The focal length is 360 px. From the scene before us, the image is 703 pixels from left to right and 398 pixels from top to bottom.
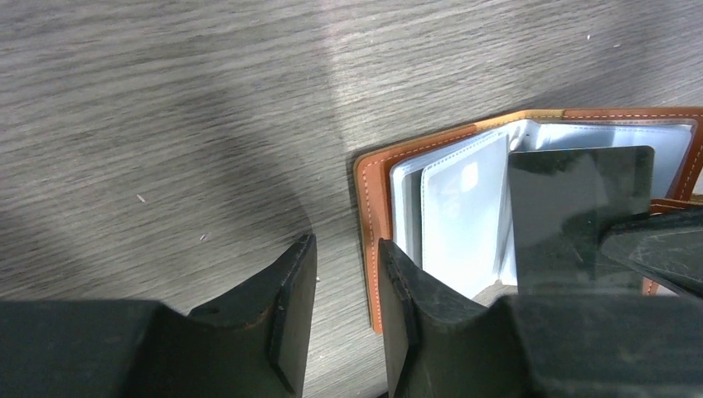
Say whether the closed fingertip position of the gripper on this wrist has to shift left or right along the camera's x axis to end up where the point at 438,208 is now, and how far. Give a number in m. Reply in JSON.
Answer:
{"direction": "right", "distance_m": 0.041}

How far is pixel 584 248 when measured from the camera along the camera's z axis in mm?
168

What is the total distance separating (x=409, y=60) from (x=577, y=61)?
9.0 cm

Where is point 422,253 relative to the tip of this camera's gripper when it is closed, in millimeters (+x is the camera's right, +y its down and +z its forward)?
(36, 6, 16)

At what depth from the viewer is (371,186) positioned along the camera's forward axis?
14.6 centimetres

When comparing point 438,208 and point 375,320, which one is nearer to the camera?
point 438,208

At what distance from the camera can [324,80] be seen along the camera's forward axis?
12.3cm

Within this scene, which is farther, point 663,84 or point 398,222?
point 663,84

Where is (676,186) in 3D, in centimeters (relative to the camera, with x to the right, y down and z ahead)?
(14.1, -0.6, 15.4)

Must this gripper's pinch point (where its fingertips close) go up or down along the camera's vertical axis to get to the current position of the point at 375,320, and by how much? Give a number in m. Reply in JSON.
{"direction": "down", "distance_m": 0.044}

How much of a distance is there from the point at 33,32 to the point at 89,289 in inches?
3.22

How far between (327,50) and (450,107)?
0.192 ft

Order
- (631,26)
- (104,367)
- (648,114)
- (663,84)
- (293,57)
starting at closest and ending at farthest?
(104,367) → (293,57) → (648,114) → (631,26) → (663,84)

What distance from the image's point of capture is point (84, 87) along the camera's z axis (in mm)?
98

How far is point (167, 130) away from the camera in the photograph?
0.364ft

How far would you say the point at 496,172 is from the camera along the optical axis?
164 millimetres

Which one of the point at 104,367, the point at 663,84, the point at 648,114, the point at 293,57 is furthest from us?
the point at 663,84

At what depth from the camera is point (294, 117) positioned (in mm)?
125

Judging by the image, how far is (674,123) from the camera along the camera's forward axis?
0.144 metres

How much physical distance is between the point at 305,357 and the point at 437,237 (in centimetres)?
7.8

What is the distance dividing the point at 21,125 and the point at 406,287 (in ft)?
0.367

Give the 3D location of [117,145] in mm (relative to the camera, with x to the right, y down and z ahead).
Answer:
(-71, -16, 107)

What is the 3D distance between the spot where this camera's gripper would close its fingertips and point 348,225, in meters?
0.009

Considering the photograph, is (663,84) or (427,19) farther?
(663,84)

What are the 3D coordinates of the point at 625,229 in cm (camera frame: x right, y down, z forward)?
(11.7, 1.3, 15.2)

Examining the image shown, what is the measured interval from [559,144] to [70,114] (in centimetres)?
18.3

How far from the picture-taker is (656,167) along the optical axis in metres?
0.152
